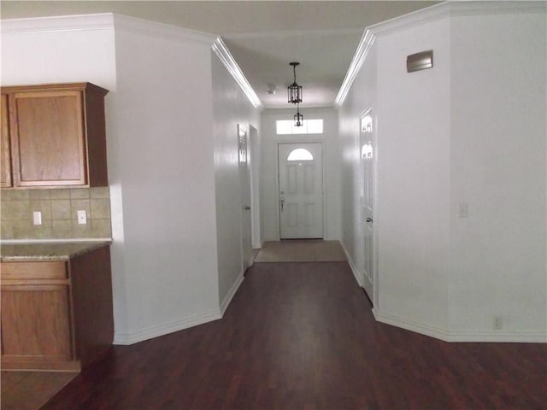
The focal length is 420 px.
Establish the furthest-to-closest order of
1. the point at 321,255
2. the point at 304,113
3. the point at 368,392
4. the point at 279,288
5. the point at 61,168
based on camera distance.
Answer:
the point at 304,113
the point at 321,255
the point at 279,288
the point at 61,168
the point at 368,392

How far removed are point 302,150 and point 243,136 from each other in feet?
8.54

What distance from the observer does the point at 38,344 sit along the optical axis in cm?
291

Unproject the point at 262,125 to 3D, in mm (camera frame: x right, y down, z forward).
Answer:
(-207, -1550, 8086)

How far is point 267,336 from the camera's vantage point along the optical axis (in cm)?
356

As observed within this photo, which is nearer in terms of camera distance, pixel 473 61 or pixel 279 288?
pixel 473 61

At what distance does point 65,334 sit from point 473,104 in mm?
3448

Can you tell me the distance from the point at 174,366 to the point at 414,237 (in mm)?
2176

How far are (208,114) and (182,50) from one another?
0.59m

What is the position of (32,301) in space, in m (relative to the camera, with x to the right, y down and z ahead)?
(-1.67, 0.67, 2.88)

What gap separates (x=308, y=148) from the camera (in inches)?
320

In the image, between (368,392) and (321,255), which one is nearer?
(368,392)

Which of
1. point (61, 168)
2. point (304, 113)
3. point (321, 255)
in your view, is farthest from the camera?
point (304, 113)

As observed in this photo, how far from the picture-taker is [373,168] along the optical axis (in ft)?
12.9

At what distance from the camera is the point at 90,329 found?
3.06m

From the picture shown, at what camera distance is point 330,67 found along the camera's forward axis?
200 inches

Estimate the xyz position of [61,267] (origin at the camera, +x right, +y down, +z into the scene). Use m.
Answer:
(-1.45, 0.43, 2.84)

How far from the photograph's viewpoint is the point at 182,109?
369cm

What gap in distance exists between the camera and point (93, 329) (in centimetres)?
311

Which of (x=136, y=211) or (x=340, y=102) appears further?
(x=340, y=102)

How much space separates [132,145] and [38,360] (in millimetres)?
1734

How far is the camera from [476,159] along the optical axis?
10.7ft

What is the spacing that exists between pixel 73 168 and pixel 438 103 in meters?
2.86
